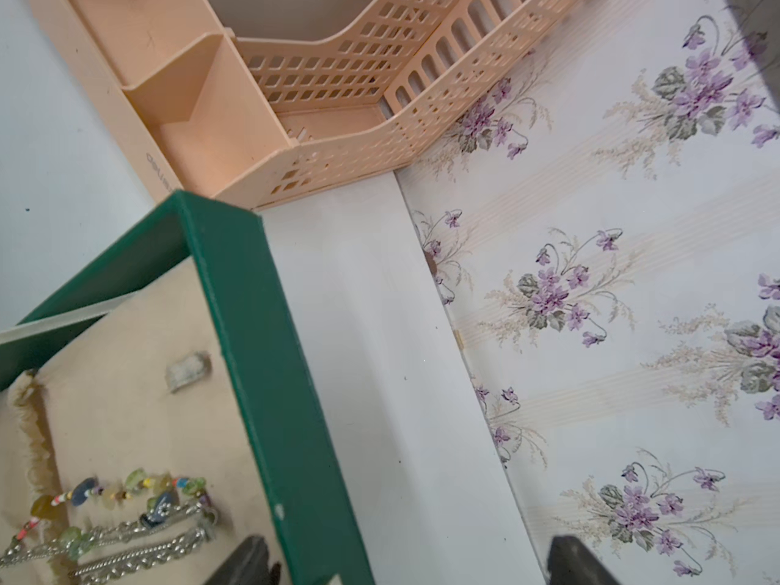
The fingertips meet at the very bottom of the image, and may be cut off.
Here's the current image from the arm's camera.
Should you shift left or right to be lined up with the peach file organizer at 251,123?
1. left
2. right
1
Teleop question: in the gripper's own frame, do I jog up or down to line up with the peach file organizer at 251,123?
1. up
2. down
1
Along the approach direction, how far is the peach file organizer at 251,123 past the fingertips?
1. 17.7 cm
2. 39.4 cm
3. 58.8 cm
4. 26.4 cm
4
